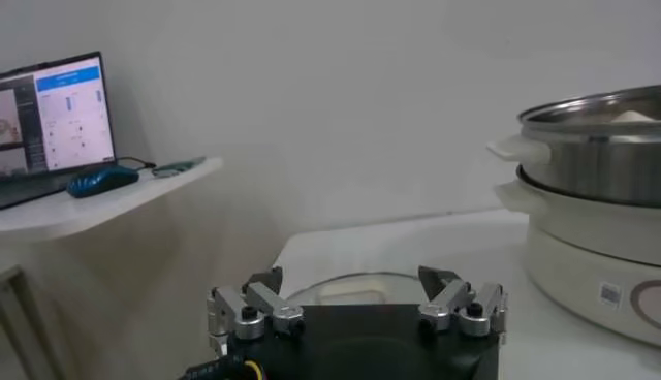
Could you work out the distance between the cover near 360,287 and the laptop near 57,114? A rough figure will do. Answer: 72 centimetres
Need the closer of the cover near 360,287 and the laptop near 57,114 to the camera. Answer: the cover
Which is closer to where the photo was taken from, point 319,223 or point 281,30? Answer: point 281,30
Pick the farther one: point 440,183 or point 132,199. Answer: point 440,183
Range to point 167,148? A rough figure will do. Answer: 78 centimetres
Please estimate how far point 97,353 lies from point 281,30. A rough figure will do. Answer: 104 centimetres
